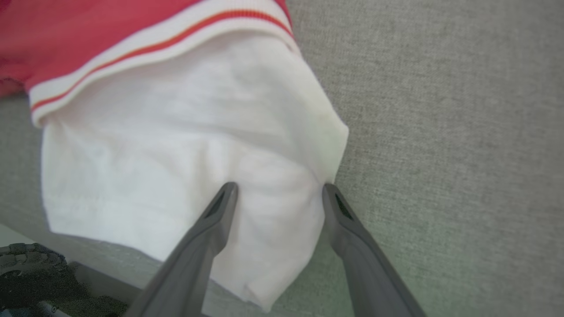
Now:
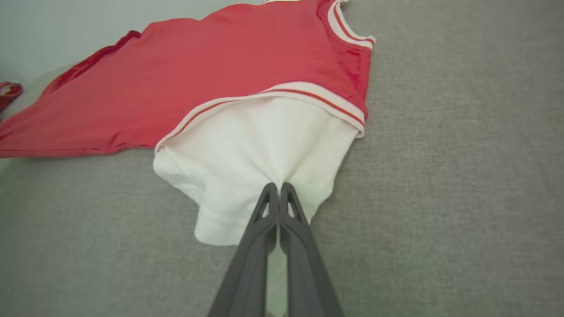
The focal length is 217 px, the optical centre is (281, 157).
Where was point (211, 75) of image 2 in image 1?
out of view
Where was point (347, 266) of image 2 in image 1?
[491, 39]
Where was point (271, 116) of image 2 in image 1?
out of view
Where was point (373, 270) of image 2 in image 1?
[519, 46]
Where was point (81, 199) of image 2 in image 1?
out of view
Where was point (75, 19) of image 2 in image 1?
out of view
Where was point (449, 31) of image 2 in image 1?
out of view
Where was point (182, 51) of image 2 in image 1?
out of view
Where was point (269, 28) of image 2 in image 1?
out of view
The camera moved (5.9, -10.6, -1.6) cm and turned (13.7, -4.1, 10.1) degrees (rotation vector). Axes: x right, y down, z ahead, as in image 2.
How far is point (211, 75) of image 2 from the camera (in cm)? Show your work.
Same point in image 1: out of view, so can't triangulate
Estimated depth ≈ 21.9 cm
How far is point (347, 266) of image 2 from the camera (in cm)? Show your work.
Same point in image 1: (491, 39)
Lens distortion: too large to triangulate
Estimated depth ≈ 11.5 cm
